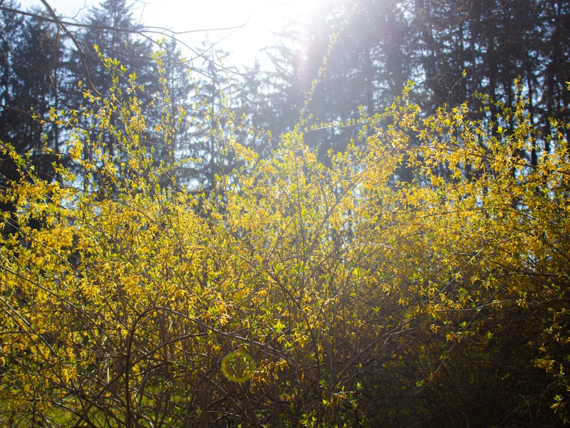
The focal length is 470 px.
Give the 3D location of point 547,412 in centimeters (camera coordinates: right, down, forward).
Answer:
(191, 145, 348)

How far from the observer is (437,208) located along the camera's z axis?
163 inches

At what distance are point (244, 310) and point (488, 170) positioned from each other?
326 cm

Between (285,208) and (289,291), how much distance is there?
126 centimetres

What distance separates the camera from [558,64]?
11.1 metres

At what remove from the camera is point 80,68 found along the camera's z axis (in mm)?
14764

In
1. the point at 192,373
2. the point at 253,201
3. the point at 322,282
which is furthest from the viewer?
the point at 253,201

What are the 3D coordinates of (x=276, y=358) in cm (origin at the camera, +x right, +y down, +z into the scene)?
(-5, 79, 257)

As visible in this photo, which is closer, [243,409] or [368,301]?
[243,409]

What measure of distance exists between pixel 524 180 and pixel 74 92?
1356cm

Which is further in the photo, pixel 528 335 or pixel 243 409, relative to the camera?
pixel 528 335

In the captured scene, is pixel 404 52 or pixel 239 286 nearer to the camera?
pixel 239 286

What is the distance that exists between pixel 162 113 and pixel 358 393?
247 centimetres

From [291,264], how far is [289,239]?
390 millimetres

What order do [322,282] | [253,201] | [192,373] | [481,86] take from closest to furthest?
[192,373], [322,282], [253,201], [481,86]

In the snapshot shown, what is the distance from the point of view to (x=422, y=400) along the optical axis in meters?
3.70

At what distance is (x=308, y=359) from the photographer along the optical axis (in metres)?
2.86

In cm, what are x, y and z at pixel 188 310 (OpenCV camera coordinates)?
(-56, 57, 274)

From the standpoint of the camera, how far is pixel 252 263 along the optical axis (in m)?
3.15

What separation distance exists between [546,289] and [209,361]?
91.8 inches

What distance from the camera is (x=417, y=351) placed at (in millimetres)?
3431

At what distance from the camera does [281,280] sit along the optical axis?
119 inches

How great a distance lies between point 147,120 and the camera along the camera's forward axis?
10.1m
